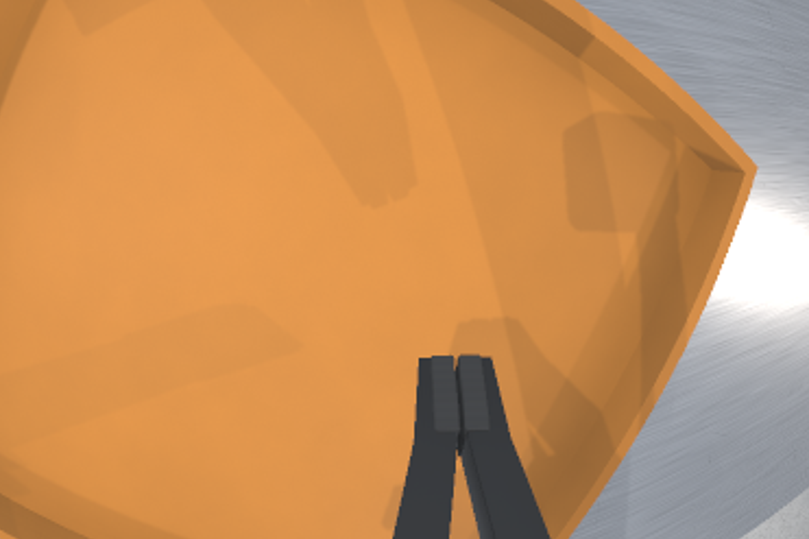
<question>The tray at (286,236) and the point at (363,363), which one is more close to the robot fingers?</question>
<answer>The point at (363,363)</answer>
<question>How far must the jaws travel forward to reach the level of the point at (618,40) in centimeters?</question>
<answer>7.9 centimetres</answer>
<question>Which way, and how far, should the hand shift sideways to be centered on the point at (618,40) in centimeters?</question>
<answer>6.1 centimetres right</answer>
